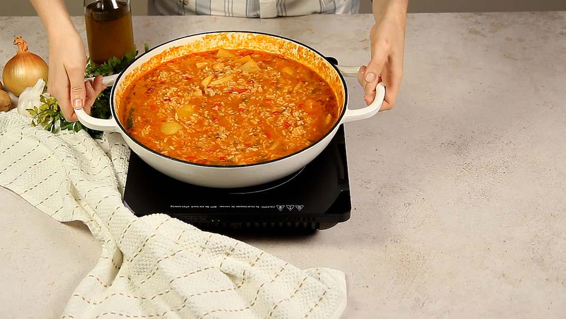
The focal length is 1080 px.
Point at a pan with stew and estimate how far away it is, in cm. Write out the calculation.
Pixel: (229, 108)
Endpoints: (75, 111), (382, 100)
Apparent size = √((382 - 75)² + (111 - 100)²) = 307 px
Actual size ≈ 40.6 cm
Depth = focal length × actual size / apparent size = 1080 × 40.6 / 307 = 142.8 cm
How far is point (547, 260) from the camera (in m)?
1.32
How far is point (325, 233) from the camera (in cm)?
136.0
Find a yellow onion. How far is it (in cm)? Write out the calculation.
Pixel: (23, 69)
Endpoints: (15, 95), (27, 42)
Apparent size = √((27 - 15)² + (95 - 42)²) = 54 px
Actual size ≈ 7.9 cm
Depth = focal length × actual size / apparent size = 1080 × 7.9 / 54 = 158.0 cm
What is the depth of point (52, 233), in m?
1.36
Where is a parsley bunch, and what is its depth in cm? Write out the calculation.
Pixel: (98, 108)
Endpoints: (44, 128), (147, 49)
Apparent size = √((147 - 44)² + (128 - 49)²) = 130 px
Actual size ≈ 18.1 cm
Depth = focal length × actual size / apparent size = 1080 × 18.1 / 130 = 150.4 cm
